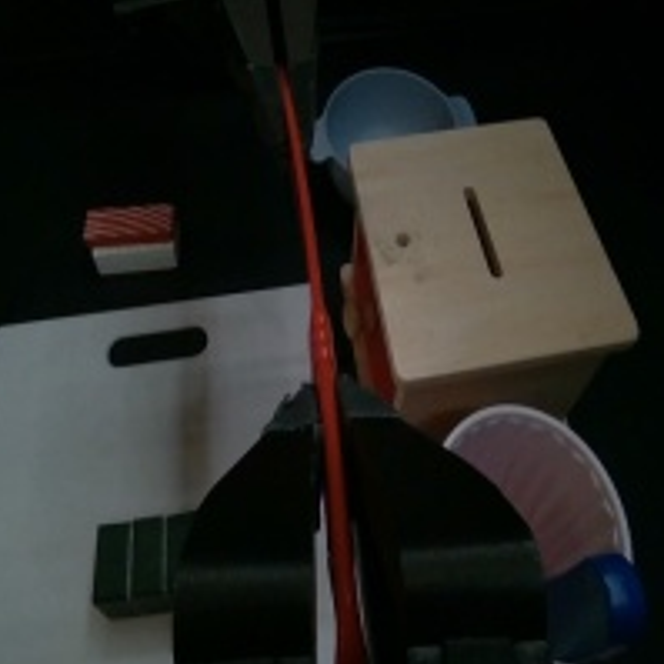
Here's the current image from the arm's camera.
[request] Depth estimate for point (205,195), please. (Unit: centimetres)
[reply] 53
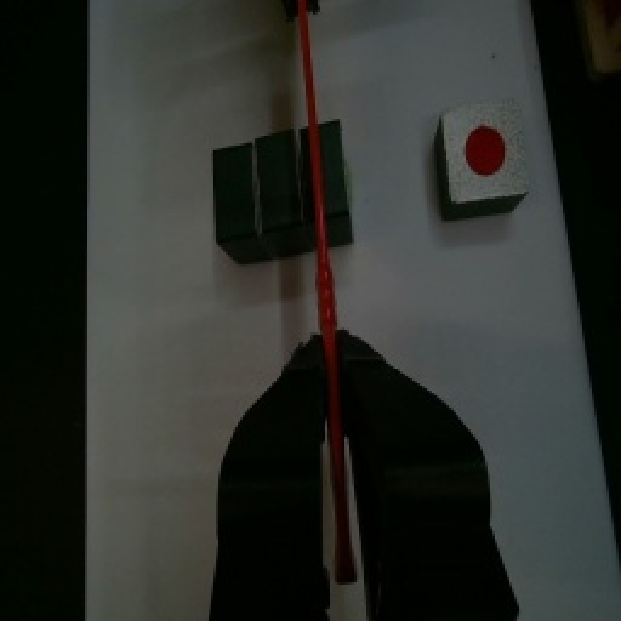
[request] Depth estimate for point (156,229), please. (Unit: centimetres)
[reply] 23
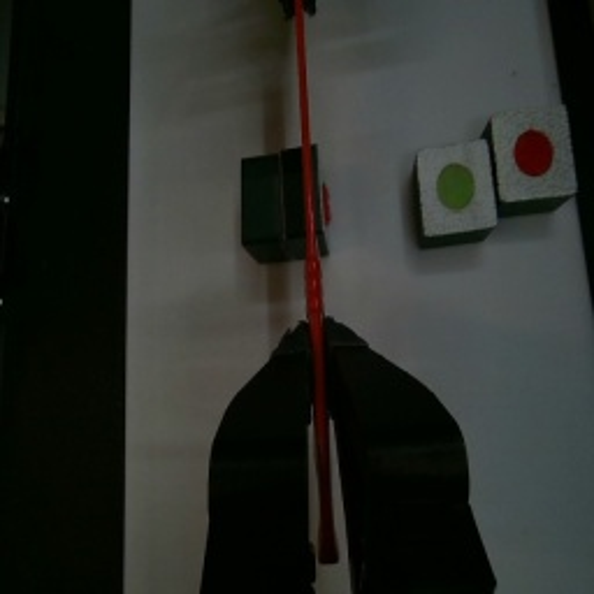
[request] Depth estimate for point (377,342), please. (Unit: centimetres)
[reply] 21
